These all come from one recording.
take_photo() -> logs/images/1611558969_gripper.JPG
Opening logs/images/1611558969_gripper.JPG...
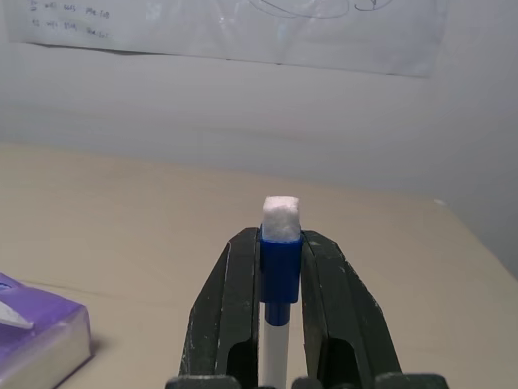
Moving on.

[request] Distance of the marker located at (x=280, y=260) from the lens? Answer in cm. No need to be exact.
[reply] Maybe 12 cm.
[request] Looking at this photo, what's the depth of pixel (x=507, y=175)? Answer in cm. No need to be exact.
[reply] 131 cm.
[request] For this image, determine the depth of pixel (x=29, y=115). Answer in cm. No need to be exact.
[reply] 140 cm.
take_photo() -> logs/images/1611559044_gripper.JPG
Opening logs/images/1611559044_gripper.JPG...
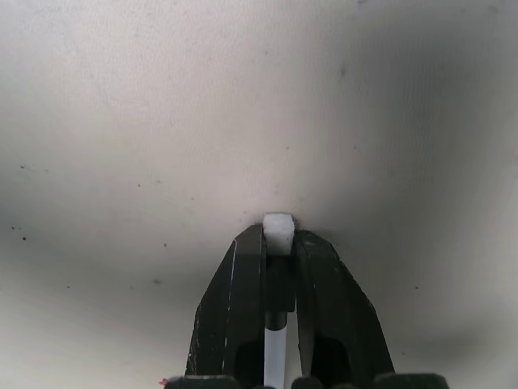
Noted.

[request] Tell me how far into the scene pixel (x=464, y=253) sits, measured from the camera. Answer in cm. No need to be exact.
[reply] Maybe 10 cm.
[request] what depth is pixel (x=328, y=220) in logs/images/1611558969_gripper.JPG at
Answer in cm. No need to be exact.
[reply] Looks like 83 cm.
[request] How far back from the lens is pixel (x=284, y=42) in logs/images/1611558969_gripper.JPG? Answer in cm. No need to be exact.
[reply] Roughly 120 cm from the viewpoint.
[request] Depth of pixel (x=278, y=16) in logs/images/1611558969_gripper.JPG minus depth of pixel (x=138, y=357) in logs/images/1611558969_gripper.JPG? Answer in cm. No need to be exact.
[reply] It's 80 cm farther away.
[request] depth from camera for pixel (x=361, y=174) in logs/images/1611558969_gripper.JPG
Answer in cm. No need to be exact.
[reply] Looks like 135 cm.
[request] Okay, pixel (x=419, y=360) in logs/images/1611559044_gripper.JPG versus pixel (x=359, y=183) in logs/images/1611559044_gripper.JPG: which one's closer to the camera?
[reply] I'd say pixel (x=359, y=183) in logs/images/1611559044_gripper.JPG.
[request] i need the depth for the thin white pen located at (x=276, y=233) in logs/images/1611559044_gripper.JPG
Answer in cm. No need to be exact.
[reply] Maybe 11 cm.
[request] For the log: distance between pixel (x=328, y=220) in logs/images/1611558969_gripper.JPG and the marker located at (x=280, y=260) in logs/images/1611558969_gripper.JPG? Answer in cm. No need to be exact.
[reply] Just about 73 cm.
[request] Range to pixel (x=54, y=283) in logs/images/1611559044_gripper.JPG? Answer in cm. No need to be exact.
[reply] Around 13 cm.
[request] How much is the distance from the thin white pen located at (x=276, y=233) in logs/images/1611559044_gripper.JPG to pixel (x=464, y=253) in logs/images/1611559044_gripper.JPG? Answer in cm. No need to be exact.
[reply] Approximately 5 cm.
